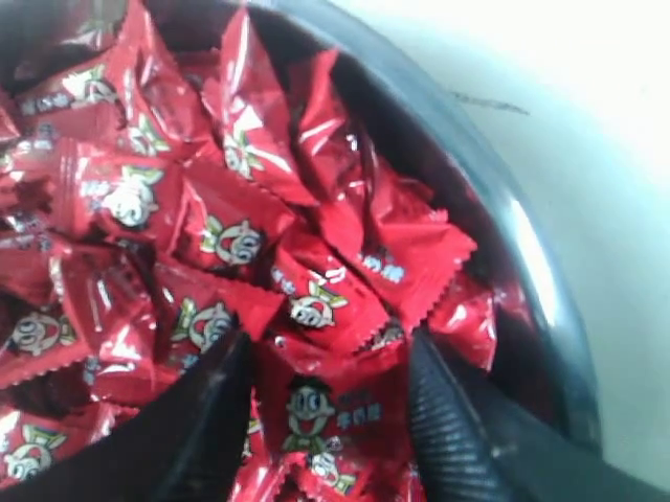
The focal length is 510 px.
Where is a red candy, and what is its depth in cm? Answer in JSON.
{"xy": [462, 321], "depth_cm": 12.2}
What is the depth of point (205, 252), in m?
0.123
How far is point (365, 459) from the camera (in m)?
0.129
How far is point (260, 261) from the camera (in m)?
0.129
